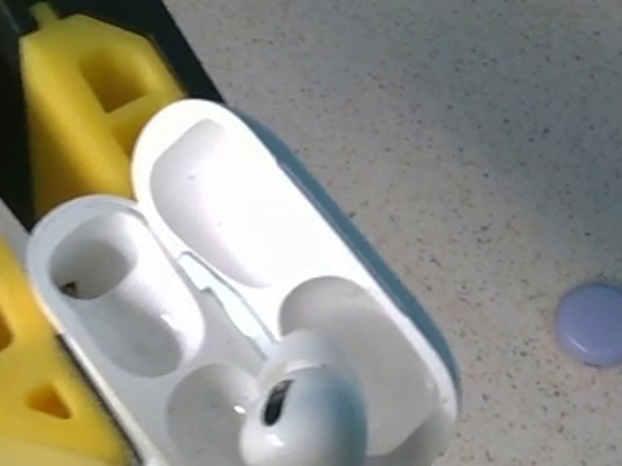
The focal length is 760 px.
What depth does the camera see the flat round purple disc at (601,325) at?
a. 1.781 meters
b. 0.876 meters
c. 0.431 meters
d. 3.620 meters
c
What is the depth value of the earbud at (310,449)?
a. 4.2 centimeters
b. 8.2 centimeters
b
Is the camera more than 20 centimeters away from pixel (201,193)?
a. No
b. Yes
a
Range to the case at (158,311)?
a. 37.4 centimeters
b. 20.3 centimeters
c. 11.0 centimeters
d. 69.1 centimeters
c
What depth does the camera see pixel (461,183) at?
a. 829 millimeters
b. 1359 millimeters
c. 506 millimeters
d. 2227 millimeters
c
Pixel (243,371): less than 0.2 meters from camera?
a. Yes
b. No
a
